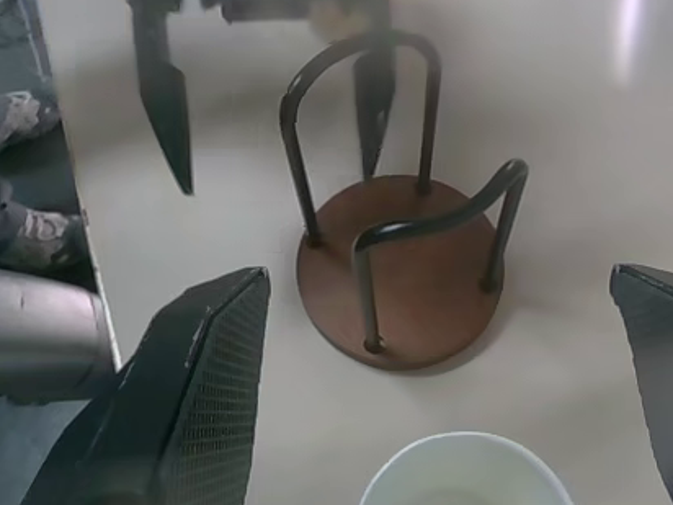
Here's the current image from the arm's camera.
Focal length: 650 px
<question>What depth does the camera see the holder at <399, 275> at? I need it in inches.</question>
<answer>~13 inches</answer>
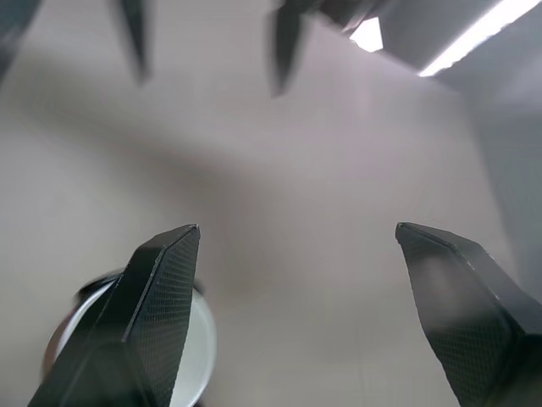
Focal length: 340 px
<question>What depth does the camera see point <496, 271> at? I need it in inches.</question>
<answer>~3 inches</answer>
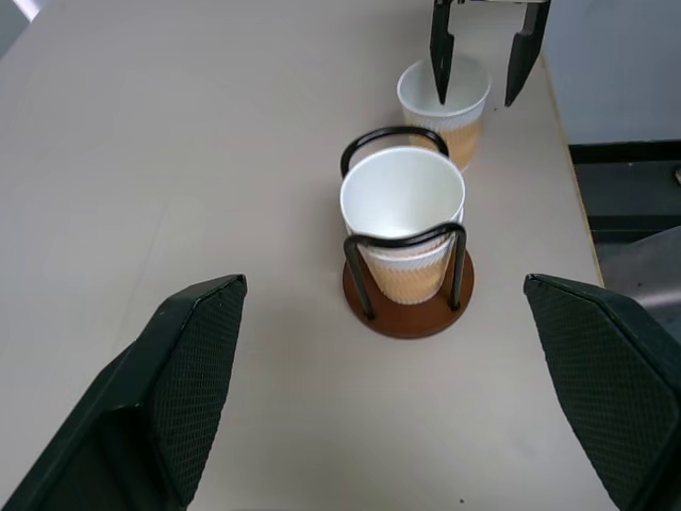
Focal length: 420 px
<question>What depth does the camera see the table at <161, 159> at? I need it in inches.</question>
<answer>~19 inches</answer>
